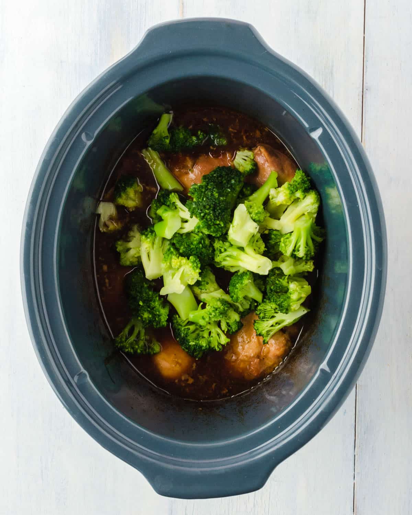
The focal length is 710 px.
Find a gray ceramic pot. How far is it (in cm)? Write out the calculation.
Location: (68, 267)
Endpoints: (198, 495), (205, 19)
Span in pixels = sqrt((205 - 198)^2 + (495 - 19)^2) = 476 px
True span: about 34.4 cm
Distance from the camera = focal length * true span / span in pixels = 710 * 34.4 / 476 = 51.3 cm
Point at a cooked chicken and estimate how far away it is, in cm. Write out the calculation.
Location: (255, 351)
Endpoints: (225, 359), (291, 341)
Span in pixels = sqrt((291 - 225)^2 + (359 - 341)^2) = 68 px
True span: about 5.6 cm
Distance from the camera = focal length * true span / span in pixels = 710 * 5.6 / 68 = 58.5 cm
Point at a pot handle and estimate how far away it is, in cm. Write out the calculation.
Location: (201, 38)
Endpoints: (140, 41), (261, 37)
Span in pixels = sqrt((261 - 140)^2 + (41 - 37)^2) = 121 px
True span: about 8.4 cm
Distance from the camera = focal length * true span / span in pixels = 710 * 8.4 / 121 = 49.3 cm
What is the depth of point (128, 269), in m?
0.59
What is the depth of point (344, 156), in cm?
50.0
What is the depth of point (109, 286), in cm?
59.0
